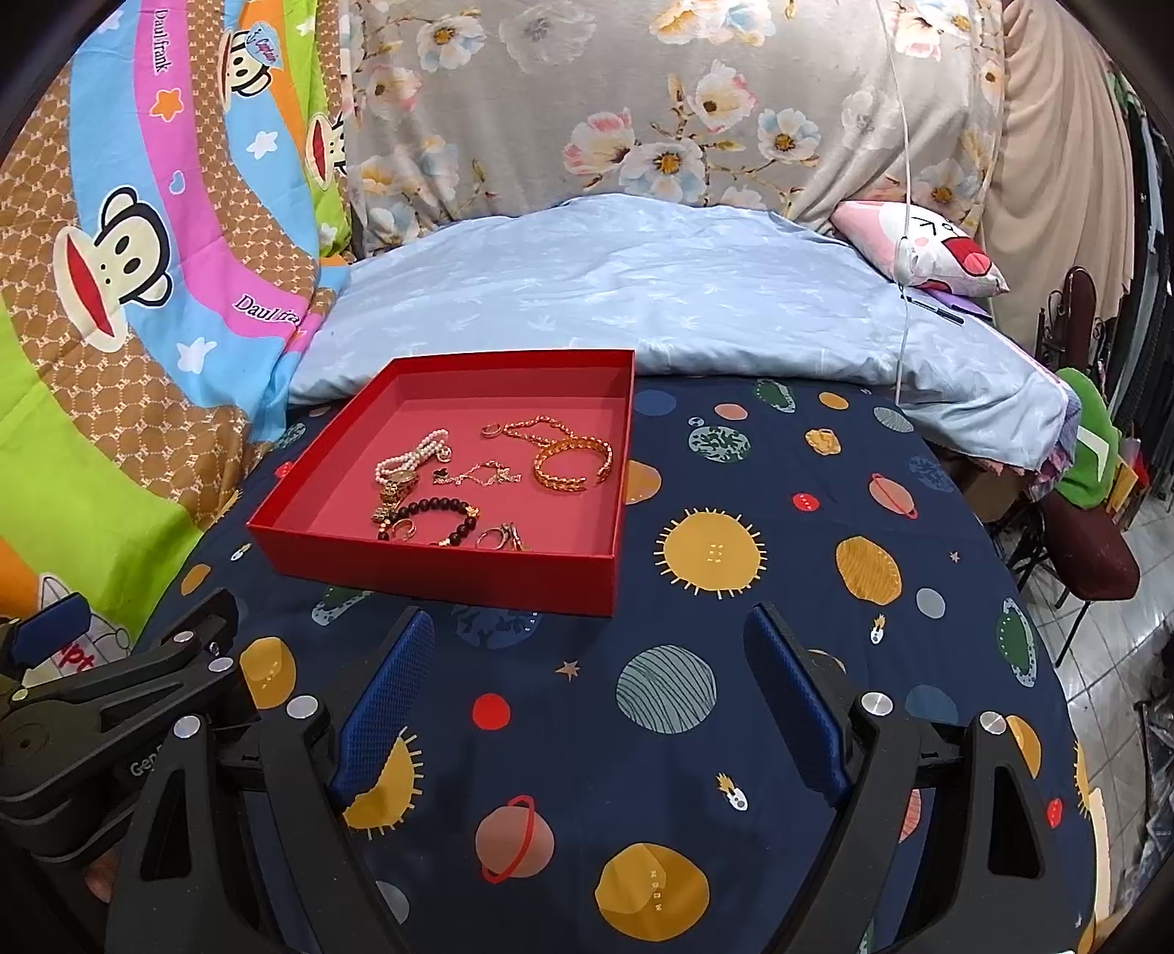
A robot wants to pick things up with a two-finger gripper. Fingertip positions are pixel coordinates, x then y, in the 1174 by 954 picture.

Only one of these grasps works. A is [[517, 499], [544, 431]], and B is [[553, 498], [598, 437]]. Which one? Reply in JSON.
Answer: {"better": "B", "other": "slips"}

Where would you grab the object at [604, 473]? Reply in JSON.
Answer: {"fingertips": [[564, 503], [586, 432]]}

